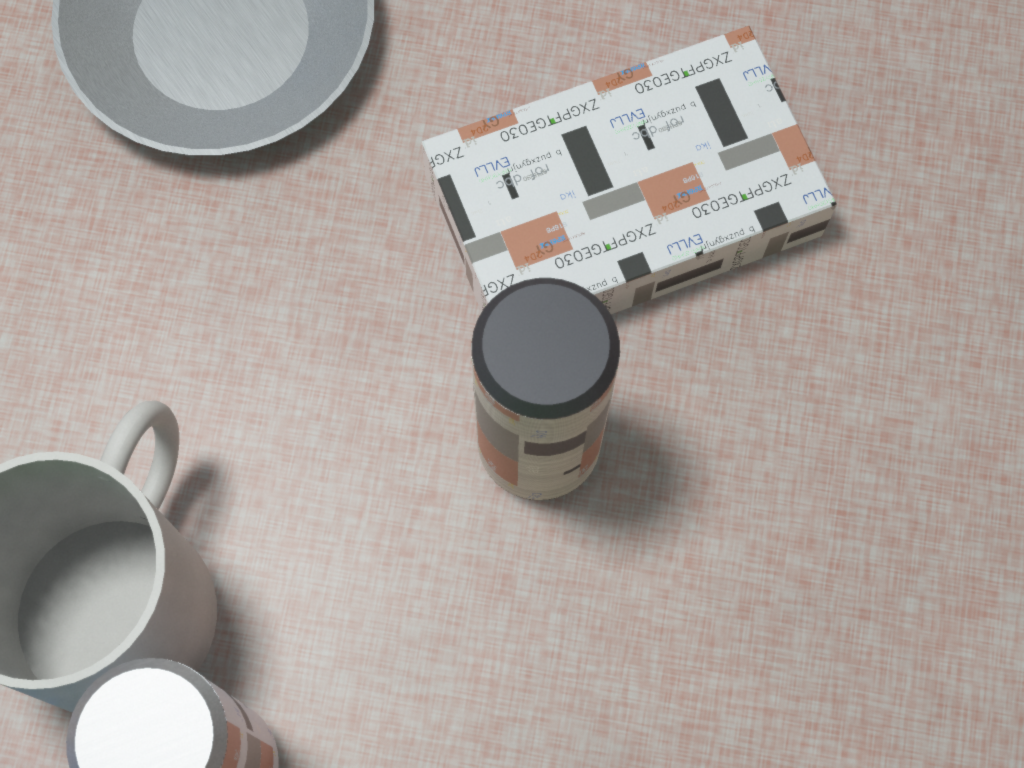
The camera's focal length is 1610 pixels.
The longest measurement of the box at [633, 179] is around 15.8 centimeters.
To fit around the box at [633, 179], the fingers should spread 9.8 centimeters.
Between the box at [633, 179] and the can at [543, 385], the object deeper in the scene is the box.
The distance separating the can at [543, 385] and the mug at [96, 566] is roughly 23.0 centimeters.
